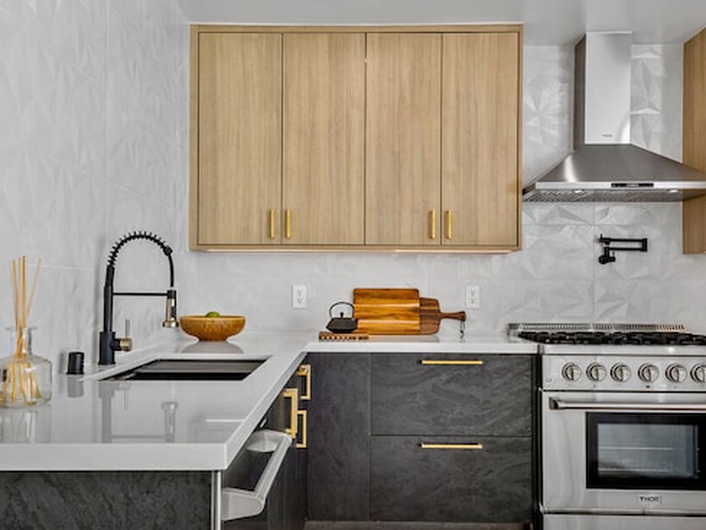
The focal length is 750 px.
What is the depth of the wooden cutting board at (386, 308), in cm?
371.1
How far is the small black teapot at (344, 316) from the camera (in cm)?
331.2
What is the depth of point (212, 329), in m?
3.047
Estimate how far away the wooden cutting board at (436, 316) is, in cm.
371.5
